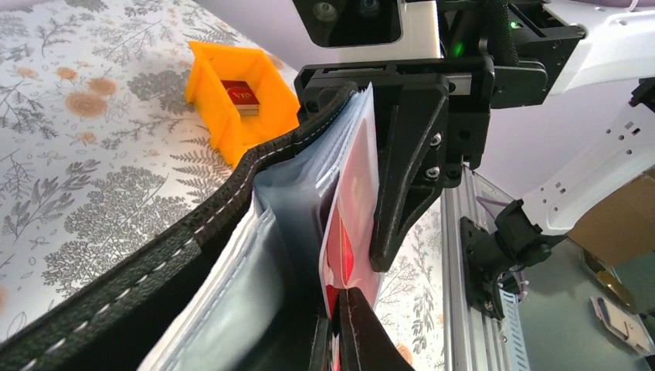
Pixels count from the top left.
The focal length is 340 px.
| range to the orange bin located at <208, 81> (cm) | 42.8 |
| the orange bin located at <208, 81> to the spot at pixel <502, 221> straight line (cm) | 48.9 |
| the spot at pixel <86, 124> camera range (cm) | 37.5 |
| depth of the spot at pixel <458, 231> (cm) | 63.6 |
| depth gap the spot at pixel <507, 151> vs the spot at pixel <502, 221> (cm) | 25.8 |
